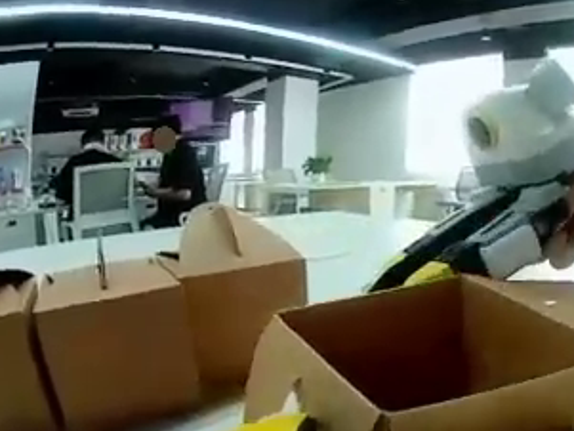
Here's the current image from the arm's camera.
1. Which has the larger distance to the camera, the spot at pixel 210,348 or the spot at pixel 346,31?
the spot at pixel 346,31
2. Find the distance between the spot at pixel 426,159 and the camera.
190.1 in
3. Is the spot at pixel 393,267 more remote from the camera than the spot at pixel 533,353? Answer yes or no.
yes
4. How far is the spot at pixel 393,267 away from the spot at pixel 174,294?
5.7 in
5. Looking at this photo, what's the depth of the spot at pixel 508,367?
5.9 in
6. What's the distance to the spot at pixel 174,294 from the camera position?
9.2 in
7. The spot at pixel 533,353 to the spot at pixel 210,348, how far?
7.9 in
